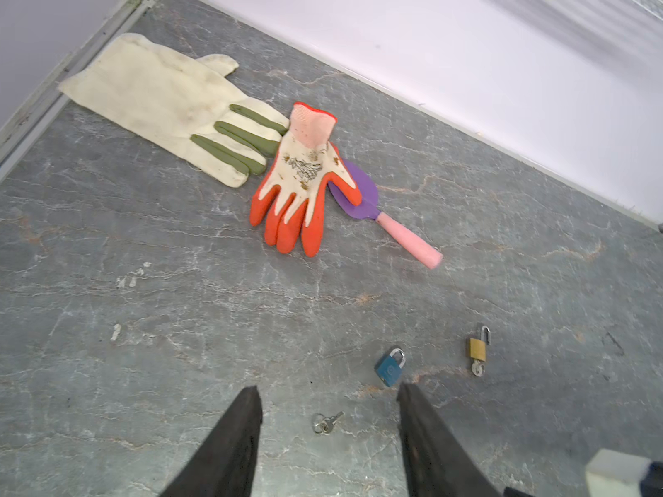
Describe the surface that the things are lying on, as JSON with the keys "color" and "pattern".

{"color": "dark grey", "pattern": "stone-like with pale and brownish veins"}

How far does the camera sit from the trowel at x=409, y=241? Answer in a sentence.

From the viewpoint of this photo, the trowel at x=409, y=241 is 15.3 inches away.

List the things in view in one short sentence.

There are two gloves, a purple tool with a pink handle, a blue padlock, a brass-coloured padlock, and a small ring with a key.

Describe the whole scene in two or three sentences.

Two unmatched gloves, one cream and green and the other white and orange, lie beside a purple tool with a pink handle. Nearer the camera are two small padlocks and a ring with a key, spread out on a dark grey surface. Dark gripper fingers reach in from the bottom edge, and pale walls or panels border the top.

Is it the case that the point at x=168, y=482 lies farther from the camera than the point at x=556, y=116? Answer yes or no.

no

